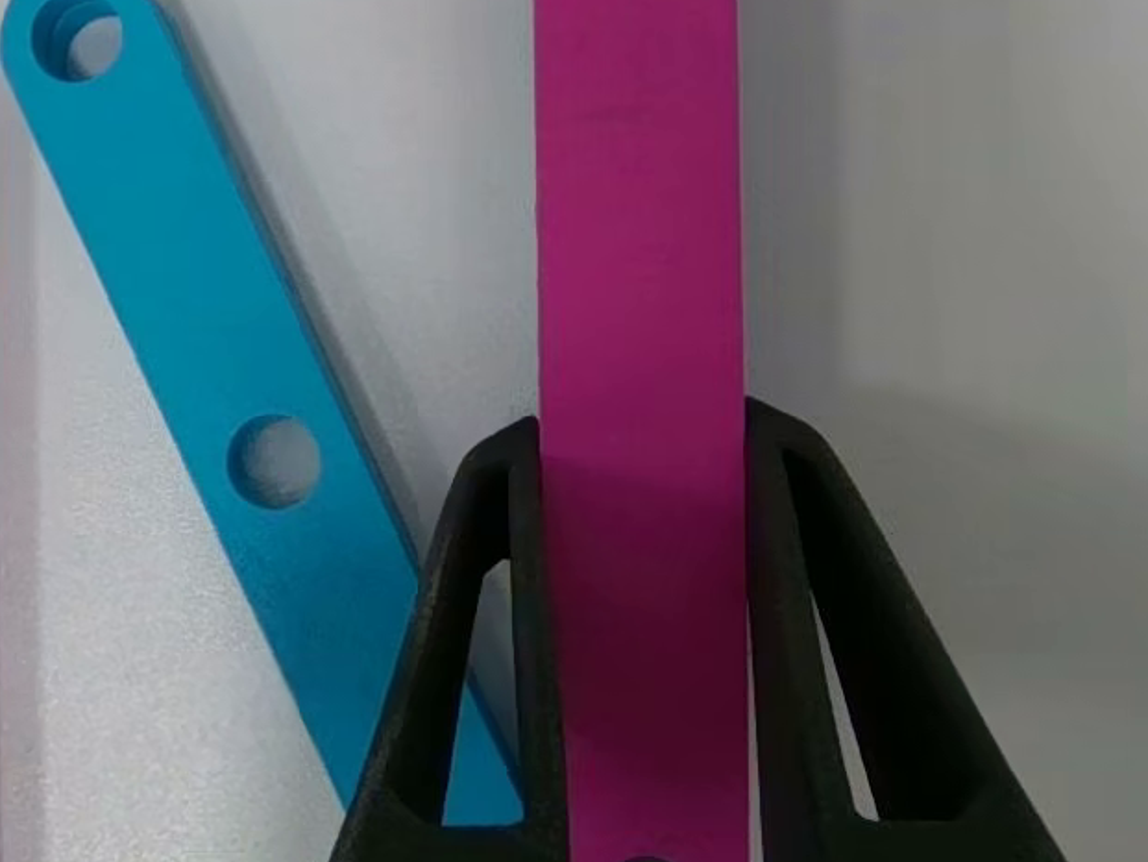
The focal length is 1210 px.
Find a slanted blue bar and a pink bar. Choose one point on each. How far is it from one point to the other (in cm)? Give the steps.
Slanted blue bar: pixel (202, 363), depth ≈ 12.8 cm
Pink bar: pixel (633, 197), depth ≈ 11.3 cm
Difference across the image ≈ 4.7 cm
Depth difference = 12.8 − 11.3 = 1.5 cm
Straight-line distance = √(difference across the image² + depth difference²) = √(4.7² + 1.5²) = 4.9 cm
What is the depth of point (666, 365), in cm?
11.4
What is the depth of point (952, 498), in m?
0.127
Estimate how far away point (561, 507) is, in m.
0.117
